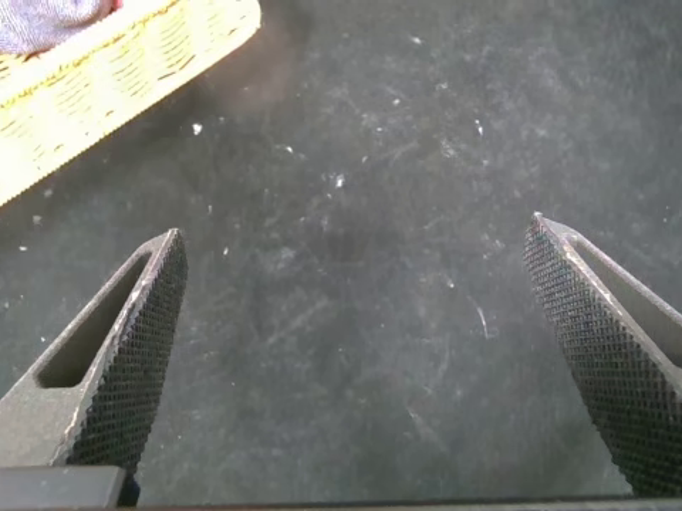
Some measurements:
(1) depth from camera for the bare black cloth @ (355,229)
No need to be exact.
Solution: 10 inches or so.
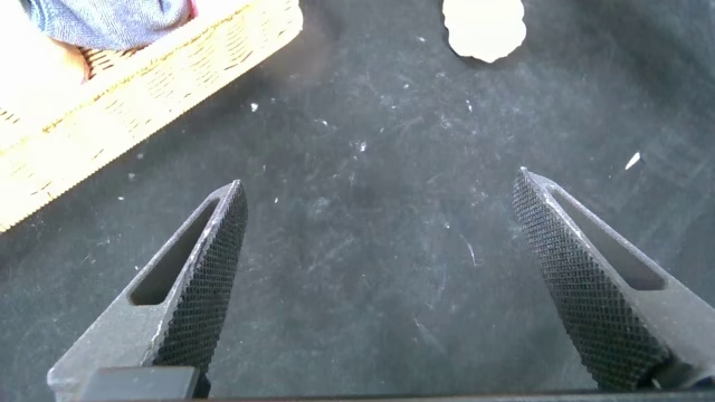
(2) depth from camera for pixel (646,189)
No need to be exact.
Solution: 12 inches or so.
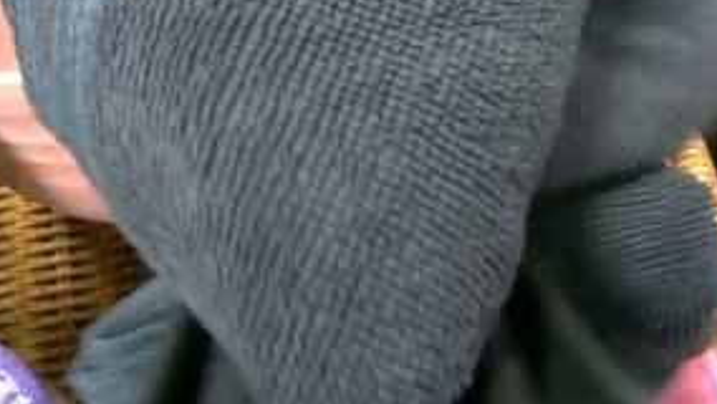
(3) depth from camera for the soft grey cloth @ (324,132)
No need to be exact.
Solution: 3 inches or so.
